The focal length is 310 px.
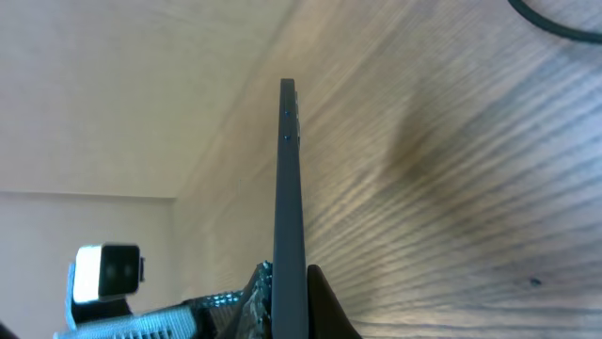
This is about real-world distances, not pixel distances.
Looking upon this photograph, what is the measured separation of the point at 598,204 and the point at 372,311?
17.7 centimetres

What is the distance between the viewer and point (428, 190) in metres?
0.223

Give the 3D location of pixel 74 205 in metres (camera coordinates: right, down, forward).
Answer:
(-0.671, 0.113, 0.907)

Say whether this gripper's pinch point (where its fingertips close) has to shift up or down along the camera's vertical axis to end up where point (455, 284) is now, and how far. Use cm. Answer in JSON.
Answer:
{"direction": "down", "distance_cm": 4.3}

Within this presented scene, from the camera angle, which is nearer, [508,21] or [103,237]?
[508,21]

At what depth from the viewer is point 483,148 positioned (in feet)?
0.630

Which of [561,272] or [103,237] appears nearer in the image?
[561,272]

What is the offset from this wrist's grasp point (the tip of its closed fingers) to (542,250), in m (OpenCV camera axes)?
(0.133, 0.010, 0.070)

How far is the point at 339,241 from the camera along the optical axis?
0.302 metres

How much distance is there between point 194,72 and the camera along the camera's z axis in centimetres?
47.9

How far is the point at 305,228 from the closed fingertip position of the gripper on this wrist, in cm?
26.0

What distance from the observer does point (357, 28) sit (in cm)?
29.5

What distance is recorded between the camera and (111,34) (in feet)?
1.298

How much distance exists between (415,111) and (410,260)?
0.114 metres

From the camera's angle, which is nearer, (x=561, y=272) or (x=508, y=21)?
(x=561, y=272)

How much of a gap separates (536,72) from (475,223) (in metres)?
0.095

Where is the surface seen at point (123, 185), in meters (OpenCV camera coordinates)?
(-0.466, 0.048, 0.810)

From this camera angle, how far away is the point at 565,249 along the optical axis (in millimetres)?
156

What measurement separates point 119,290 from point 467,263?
0.855ft

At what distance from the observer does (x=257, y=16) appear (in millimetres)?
408

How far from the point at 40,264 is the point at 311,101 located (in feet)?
2.974

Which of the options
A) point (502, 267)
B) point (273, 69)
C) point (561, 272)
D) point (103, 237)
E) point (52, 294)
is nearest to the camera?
point (561, 272)

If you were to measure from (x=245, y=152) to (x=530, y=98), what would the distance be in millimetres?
403

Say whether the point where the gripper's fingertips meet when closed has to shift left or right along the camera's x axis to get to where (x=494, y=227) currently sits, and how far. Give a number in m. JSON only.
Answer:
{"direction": "right", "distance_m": 0.120}

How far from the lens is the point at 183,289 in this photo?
0.813 m

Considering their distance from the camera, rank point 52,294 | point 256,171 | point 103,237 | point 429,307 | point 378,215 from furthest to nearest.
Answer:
point 103,237, point 52,294, point 256,171, point 378,215, point 429,307

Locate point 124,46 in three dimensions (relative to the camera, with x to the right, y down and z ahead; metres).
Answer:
(-0.238, -0.167, 0.415)
